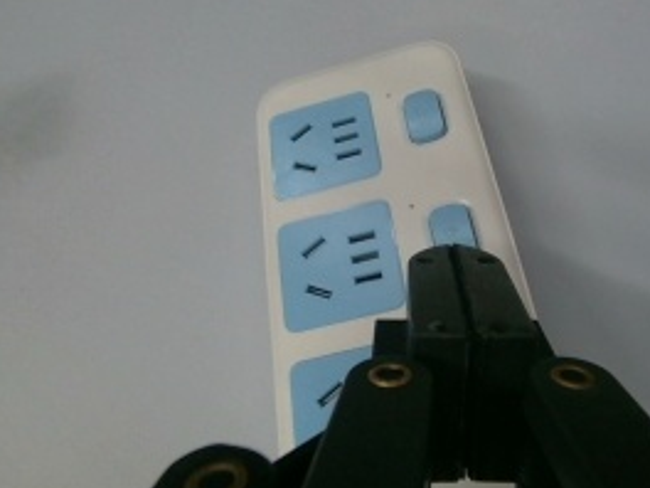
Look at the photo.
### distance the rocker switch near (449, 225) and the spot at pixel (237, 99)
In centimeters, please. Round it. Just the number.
12

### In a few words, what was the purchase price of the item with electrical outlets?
The photo cannot show that.

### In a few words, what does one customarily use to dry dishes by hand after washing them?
A dish towel

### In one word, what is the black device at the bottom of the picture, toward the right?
Gripper

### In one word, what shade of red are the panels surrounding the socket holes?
Blue

